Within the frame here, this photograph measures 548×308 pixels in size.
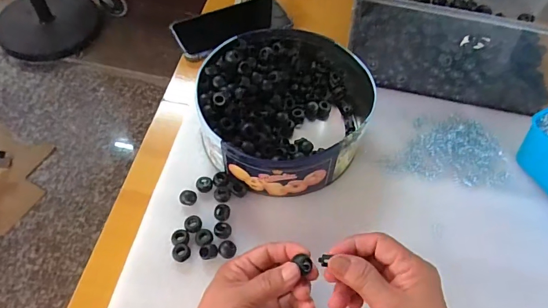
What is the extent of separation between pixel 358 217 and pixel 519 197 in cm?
18.8

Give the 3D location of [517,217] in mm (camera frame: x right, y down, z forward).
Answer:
(269, 70, 444)

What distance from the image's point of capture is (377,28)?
0.526 m

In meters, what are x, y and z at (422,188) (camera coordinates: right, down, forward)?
(0.168, 0.039, 0.455)

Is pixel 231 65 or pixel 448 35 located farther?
pixel 448 35

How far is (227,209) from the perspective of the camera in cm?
42.0

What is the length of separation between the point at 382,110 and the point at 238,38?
8.03 inches

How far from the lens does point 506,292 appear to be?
41.4 cm

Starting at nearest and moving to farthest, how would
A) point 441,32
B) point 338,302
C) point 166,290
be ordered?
point 338,302
point 166,290
point 441,32

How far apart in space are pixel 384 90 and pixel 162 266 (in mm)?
360

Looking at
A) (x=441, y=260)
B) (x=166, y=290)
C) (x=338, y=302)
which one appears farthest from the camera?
(x=441, y=260)

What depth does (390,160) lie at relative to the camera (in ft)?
1.543

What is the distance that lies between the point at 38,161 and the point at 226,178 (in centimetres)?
81.5

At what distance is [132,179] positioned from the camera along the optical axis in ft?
1.494

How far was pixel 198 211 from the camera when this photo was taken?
428mm

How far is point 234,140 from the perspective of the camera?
41.7 cm

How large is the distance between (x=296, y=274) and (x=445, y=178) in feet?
0.766

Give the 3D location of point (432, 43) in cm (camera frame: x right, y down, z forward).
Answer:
(19.9, -13.8, 50.3)

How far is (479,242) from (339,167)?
0.176m

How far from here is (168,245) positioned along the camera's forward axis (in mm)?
402

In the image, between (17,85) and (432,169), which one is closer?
(432,169)

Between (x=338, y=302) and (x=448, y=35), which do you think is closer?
(x=338, y=302)

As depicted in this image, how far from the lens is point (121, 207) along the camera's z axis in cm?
43.6
